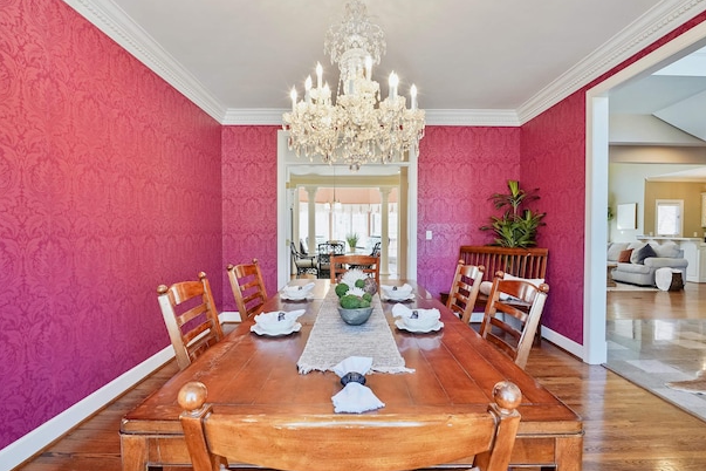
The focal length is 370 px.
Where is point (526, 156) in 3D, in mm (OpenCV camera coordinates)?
(2101, -957, 4422)

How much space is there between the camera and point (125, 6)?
242cm

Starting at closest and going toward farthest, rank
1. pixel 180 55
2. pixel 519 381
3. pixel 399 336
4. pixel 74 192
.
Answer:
pixel 519 381, pixel 399 336, pixel 74 192, pixel 180 55

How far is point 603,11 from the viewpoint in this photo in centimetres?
240

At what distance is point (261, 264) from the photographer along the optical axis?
4571 mm

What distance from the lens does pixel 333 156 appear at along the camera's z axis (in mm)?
2858

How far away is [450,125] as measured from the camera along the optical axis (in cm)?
452

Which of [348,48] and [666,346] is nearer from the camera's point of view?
[348,48]

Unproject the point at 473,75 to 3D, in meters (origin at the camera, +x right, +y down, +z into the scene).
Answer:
(1.13, -1.49, 3.43)

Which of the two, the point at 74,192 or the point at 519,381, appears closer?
the point at 519,381

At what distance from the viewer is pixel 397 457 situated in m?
0.51

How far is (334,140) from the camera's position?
2676 mm

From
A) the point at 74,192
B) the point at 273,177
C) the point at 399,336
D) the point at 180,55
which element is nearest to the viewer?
the point at 399,336

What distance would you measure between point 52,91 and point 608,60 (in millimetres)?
3857

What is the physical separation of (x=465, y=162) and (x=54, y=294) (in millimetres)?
4126

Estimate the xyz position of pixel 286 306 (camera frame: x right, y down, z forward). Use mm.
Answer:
(-373, 398, 2080)

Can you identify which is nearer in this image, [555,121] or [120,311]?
[120,311]

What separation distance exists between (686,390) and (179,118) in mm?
4631

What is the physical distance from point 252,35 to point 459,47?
159 centimetres

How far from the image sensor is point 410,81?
3561 mm

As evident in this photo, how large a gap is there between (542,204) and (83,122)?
13.7 ft

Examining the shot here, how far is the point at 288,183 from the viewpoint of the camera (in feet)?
15.5

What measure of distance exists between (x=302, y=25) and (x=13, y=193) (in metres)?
1.98
